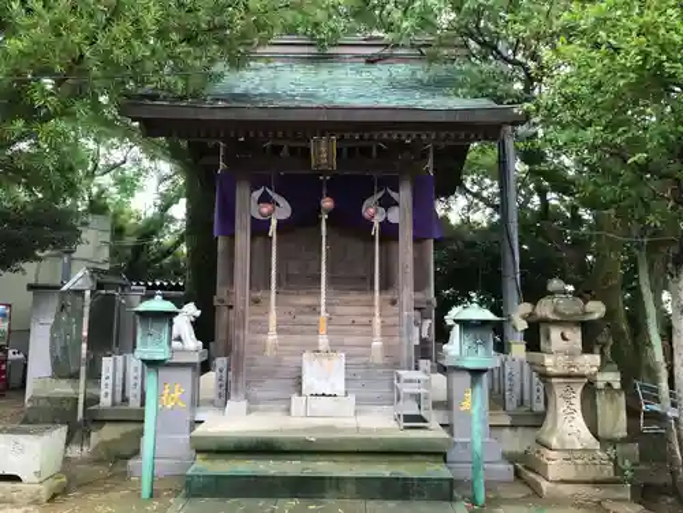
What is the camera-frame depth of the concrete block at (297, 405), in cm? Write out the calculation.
Edges: (298, 394), (298, 416)
True size parallel to the image plane ≈ 30.0 cm
Size in pixels = 416 − 394 = 22 px
Focal length ≈ 540 px
Depth = focal length × true size ÷ size in pixels = 540 × 30.0 ÷ 22 = 736.4 cm
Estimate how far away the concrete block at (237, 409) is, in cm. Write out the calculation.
Edges: (224, 407), (248, 407)
True size parallel to the image plane ≈ 32.1 cm
Size in pixels = 248 − 224 = 24 px
Depth = focal length × true size ÷ size in pixels = 540 × 32.1 ÷ 24 = 722.2 cm
